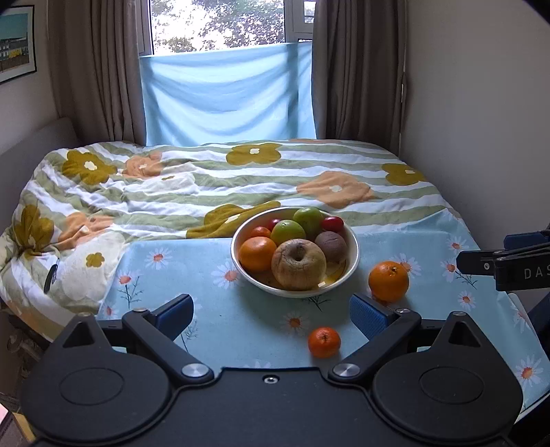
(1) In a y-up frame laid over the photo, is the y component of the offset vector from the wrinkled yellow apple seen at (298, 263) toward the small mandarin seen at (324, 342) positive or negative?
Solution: negative
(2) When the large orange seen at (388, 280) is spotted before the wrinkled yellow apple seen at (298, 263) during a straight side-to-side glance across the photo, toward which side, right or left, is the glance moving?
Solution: left
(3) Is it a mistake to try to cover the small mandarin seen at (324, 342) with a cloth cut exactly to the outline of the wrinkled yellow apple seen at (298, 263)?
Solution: no
